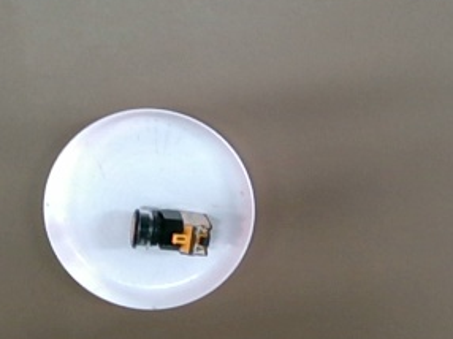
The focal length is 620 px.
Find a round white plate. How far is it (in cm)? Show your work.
Location: (159, 159)
Opposite edges: (45, 209), (254, 209)
Apparent size = 254 - 45 = 209 px
True size ≈ 18.6 cm
Distance from the camera = focal length · true size / apparent size = 620 · 18.6 / 209 = 55.2 cm
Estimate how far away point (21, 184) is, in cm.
55.1
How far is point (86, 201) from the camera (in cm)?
55.3
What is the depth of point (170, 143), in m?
0.543
